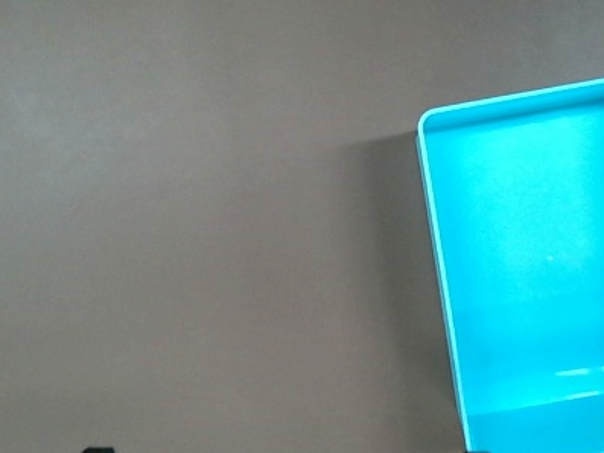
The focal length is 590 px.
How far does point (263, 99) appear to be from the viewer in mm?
585

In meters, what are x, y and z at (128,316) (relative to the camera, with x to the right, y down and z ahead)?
(-0.179, 0.094, 0.617)

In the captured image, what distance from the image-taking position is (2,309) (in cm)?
62.6

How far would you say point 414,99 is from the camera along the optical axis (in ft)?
1.884

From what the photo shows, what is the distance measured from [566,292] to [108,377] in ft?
1.586

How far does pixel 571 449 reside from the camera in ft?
1.647

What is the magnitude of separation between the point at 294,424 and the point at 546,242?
0.322 m

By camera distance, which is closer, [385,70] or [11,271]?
[385,70]

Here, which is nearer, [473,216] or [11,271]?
[473,216]

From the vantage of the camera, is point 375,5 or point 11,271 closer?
point 375,5

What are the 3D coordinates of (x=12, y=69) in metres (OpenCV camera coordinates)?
(-0.284, -0.155, 0.600)

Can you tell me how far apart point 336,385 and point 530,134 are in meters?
0.320

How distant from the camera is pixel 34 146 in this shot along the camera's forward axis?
60.6 cm

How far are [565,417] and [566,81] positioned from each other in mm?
330

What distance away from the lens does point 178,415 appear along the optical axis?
0.624 meters

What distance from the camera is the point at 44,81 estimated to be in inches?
23.57

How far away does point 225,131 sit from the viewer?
0.590 m

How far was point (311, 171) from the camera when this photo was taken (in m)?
0.588

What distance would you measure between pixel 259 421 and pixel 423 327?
200 mm

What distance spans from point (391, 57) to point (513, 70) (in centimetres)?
11.9

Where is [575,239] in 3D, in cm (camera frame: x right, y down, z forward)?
(27.5, 1.3, 57.5)
